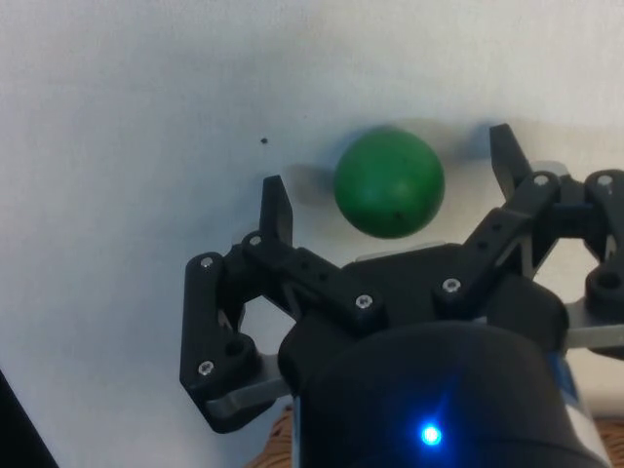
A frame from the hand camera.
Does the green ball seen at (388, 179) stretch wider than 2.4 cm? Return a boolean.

True

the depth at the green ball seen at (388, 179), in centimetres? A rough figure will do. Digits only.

22

